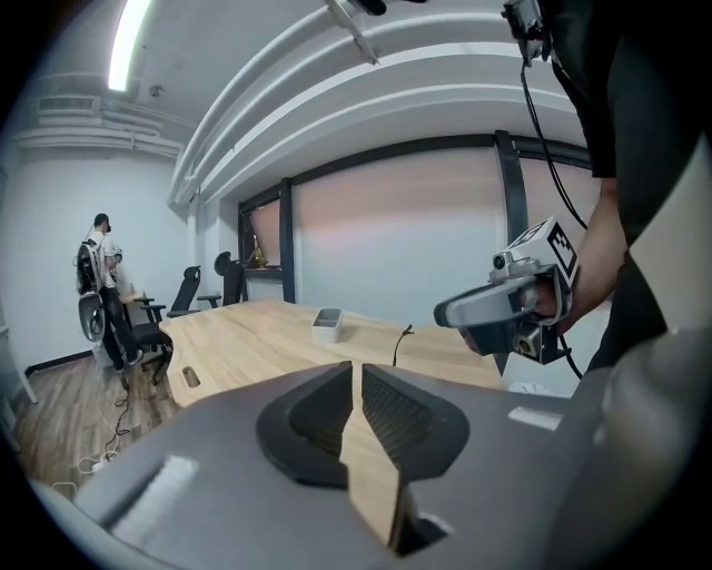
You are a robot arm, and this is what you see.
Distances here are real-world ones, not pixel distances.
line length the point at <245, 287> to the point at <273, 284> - 62.0 centimetres
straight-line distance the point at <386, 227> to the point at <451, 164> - 60.9 centimetres
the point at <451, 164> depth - 86.1 centimetres
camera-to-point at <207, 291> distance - 210.9 centimetres
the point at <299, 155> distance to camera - 105.6 centimetres
